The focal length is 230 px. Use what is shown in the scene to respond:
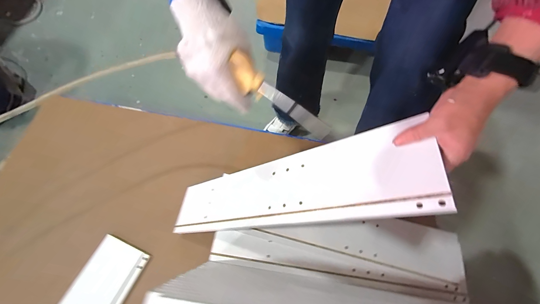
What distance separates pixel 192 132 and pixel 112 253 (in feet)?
1.213

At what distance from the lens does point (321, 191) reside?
0.344 meters

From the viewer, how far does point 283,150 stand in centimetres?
71.3

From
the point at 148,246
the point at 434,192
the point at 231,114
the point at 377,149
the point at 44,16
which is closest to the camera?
the point at 434,192

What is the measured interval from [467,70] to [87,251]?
802 mm

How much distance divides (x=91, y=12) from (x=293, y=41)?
1102 mm

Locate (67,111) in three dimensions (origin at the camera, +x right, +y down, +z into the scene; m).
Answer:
(-0.568, -0.112, 0.651)

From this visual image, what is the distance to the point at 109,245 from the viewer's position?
22.46 inches

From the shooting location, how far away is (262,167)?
45.5cm

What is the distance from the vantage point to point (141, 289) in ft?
1.798

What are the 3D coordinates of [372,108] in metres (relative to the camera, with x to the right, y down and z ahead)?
(0.175, -0.075, 0.398)

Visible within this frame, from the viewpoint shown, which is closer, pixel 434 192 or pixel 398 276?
pixel 434 192

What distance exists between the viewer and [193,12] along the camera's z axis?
0.867ft

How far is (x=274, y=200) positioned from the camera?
1.292ft

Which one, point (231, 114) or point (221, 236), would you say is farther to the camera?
point (231, 114)

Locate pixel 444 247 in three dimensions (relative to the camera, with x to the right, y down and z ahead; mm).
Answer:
(389, 214, 519)

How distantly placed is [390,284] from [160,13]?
4.212ft

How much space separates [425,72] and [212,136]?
22.35 inches

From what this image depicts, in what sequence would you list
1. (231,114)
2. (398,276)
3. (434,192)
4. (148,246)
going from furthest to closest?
(231,114) → (148,246) → (398,276) → (434,192)

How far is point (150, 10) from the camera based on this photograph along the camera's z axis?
1.043 m

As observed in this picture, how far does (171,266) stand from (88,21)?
1.134 m

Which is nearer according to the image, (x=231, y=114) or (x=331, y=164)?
(x=331, y=164)

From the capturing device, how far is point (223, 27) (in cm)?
26.8
